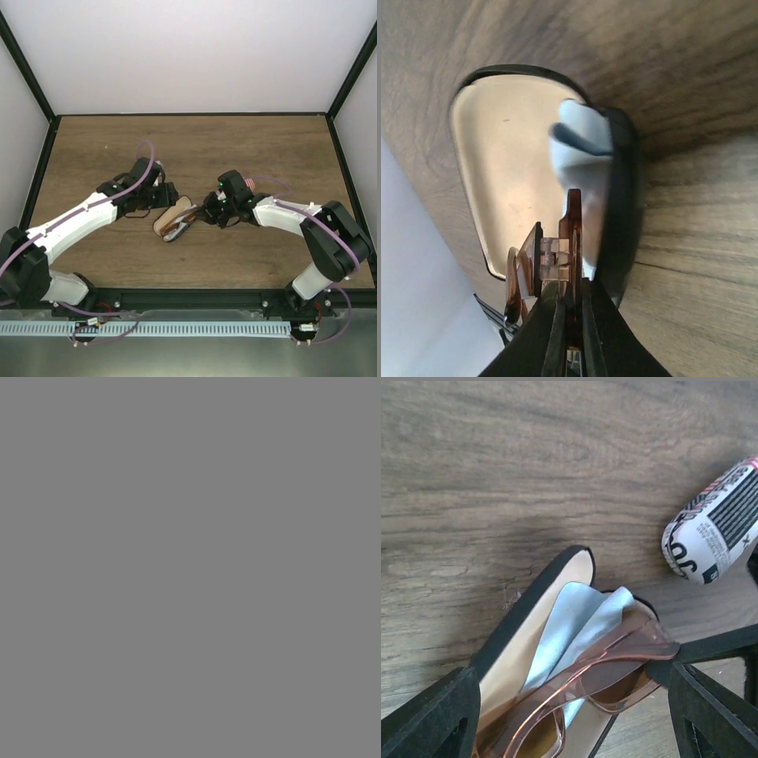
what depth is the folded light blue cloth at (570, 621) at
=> 0.181 m
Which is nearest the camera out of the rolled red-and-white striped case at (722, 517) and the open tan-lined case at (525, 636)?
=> The open tan-lined case
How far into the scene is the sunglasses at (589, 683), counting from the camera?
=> 0.167 m
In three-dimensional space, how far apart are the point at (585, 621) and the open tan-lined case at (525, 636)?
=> 0.040 m
